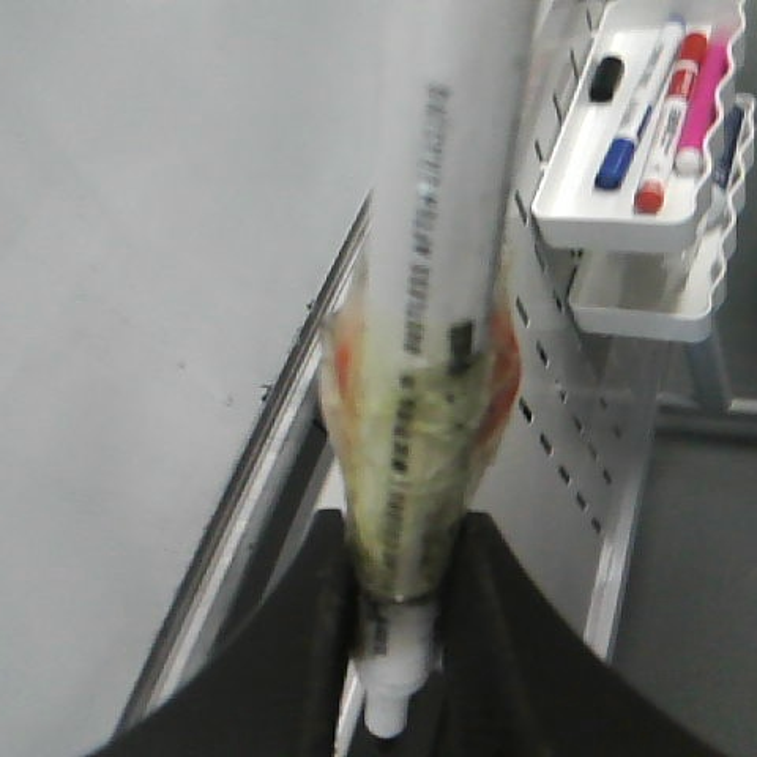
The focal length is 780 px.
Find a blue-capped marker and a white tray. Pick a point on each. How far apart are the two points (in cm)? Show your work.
Blue-capped marker: at (647, 93), depth ≈ 45.9 cm
White tray: at (578, 213), depth ≈ 42.1 cm
Offset across the image ≈ 9.1 cm
Depth offset = 45.9 − 42.1 = 3.8 cm
Total distance = √(offset across the image² + depth offset²) = √(9.1² + 3.8²) = 9.9 cm
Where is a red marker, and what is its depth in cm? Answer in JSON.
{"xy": [658, 169], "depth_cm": 42.4}
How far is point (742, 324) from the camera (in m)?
1.15
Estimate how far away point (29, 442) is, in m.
0.17
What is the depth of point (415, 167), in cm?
7.7
